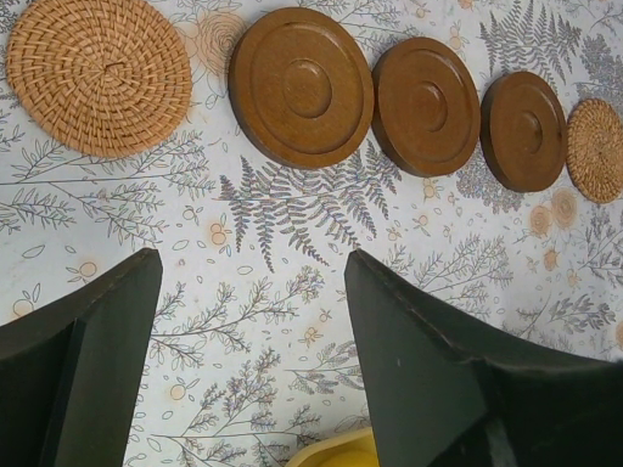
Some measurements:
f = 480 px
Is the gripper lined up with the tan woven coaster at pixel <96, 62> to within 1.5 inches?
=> No.
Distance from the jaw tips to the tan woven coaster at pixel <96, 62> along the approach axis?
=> 14.5 centimetres.
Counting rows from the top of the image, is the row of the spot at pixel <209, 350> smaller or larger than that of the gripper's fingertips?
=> Larger.
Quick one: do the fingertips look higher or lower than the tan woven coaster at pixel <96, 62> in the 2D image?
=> Lower.
